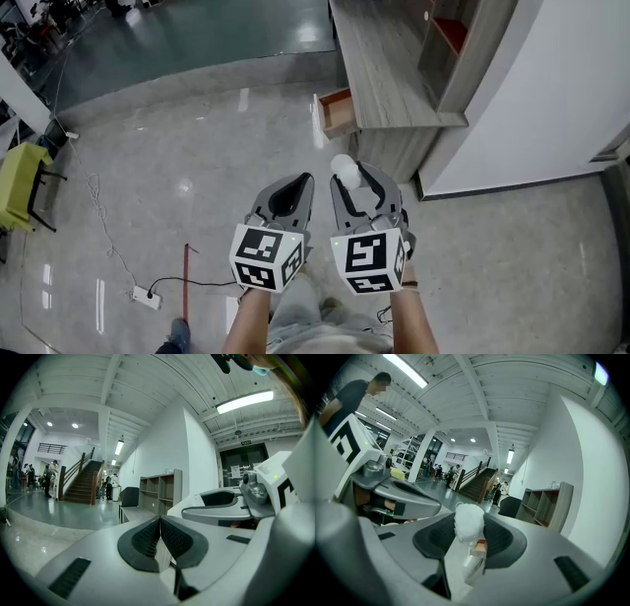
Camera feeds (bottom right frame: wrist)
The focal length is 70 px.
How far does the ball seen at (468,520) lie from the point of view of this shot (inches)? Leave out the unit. 3.2
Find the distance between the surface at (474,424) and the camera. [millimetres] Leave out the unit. 1800
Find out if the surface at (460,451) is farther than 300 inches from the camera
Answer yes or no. No.
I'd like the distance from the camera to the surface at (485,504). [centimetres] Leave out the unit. 356.1
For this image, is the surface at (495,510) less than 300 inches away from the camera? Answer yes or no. Yes.
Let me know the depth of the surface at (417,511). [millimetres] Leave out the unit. 82
